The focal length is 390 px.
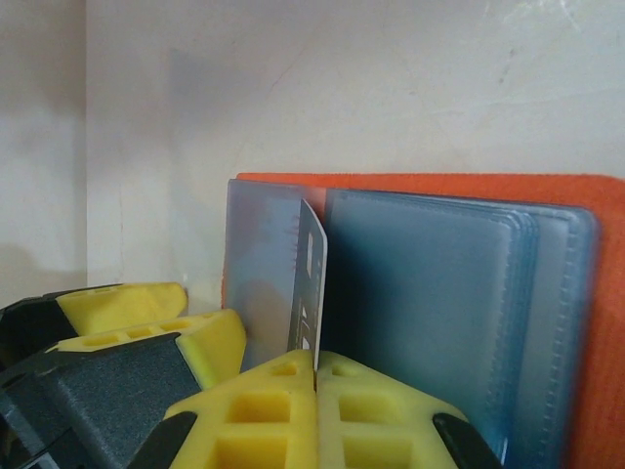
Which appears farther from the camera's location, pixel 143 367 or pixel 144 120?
pixel 144 120

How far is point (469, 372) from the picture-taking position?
0.242ft

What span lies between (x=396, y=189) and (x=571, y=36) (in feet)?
0.15

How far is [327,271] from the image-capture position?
0.368ft

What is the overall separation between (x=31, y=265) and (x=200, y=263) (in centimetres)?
44.5

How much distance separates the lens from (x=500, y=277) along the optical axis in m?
0.07

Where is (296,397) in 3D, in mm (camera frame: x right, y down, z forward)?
(-3, 30, 70)

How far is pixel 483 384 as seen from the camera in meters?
0.07

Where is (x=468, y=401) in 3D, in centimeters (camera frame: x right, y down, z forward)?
(3.1, 3.2, 7.4)

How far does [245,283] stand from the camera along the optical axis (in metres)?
0.16

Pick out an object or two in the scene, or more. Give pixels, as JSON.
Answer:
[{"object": "thin rectangular credit card", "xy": [312, 283]}]

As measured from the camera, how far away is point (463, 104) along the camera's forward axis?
0.09 metres

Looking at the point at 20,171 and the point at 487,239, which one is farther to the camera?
the point at 20,171

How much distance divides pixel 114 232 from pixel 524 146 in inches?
15.13

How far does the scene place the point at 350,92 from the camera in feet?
0.39

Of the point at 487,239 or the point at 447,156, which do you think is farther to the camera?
the point at 447,156

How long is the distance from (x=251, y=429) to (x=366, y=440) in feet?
0.06

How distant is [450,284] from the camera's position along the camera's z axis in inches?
3.06
